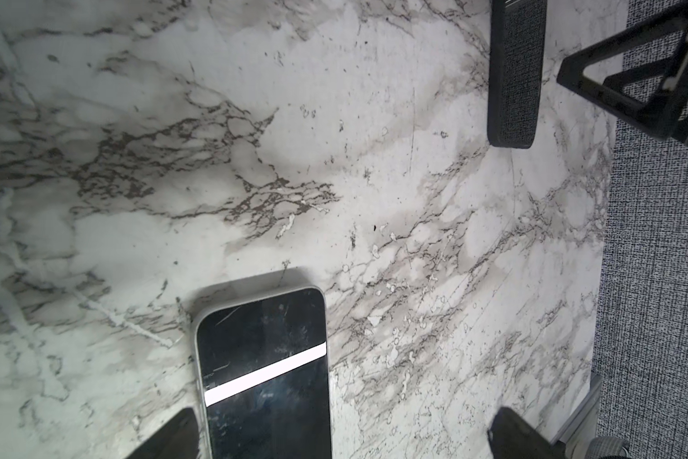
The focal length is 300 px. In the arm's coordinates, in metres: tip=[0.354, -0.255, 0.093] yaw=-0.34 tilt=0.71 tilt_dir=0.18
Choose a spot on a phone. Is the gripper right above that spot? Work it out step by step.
Phone: pixel (259, 337)
Spot straight below the gripper: (249, 343)
Error right in the image: about 0.006 m
Error up in the image: about 0.002 m
Image right, in the arm's axes = (cos(yaw), sin(yaw)) = (cos(-0.34), sin(-0.34)) = (0.943, -0.333)
Image up, in the arm's axes = (-sin(yaw), cos(yaw)) = (0.333, 0.943)
Move = error right * image right + error up * image up = 0.006 * (0.943, -0.333) + 0.002 * (0.333, 0.943) = (0.006, 0.000) m
New position = tip + move = (0.354, -0.255) + (0.006, 0.000) = (0.360, -0.255) m
Length of the move = sqrt(0.006^2 + 0.000^2) = 0.006 m
Lined up (within 0.02 m)? 0.006 < 0.02, so yes
